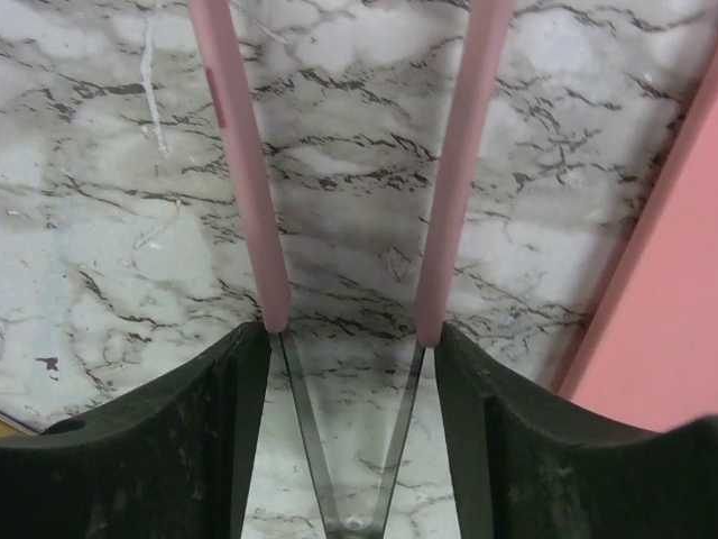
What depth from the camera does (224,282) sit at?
147 millimetres

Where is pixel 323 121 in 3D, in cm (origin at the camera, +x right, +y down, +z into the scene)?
(-0.9, -3.9, 12.8)

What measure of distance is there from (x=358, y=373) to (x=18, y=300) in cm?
10.6

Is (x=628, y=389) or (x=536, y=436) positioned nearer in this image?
(x=536, y=436)

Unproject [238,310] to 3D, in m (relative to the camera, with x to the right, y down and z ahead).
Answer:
(-0.037, 0.013, 0.151)

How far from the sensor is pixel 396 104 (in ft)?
0.418

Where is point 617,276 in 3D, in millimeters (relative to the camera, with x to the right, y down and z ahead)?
(80, 2, 148)

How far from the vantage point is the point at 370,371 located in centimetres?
16.3

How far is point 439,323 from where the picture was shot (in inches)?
5.95

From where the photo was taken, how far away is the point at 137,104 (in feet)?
0.408

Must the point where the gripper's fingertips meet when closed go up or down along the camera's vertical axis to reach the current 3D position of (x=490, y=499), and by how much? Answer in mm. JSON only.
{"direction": "down", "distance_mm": 19}

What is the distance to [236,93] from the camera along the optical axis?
0.401 feet

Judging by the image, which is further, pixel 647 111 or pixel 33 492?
pixel 647 111

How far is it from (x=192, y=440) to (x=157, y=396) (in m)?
0.010

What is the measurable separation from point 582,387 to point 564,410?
95mm

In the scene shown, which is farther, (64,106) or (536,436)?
(64,106)

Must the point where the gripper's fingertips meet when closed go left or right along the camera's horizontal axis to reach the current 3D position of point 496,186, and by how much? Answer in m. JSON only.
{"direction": "right", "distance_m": 0.042}

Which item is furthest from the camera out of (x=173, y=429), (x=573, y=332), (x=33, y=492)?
(x=573, y=332)

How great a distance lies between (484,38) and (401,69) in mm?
22

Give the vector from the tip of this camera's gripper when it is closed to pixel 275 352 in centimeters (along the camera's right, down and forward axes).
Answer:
(-2.4, 0.7, 0.9)

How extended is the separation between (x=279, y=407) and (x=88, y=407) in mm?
64

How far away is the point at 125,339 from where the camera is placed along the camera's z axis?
15.3 cm

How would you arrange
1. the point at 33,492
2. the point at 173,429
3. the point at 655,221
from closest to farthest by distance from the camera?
the point at 33,492 < the point at 173,429 < the point at 655,221

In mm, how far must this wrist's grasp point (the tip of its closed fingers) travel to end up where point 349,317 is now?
7

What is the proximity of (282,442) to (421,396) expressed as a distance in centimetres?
5.3

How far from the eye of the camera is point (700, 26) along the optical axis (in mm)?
122

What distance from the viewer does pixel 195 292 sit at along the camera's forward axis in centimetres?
14.8
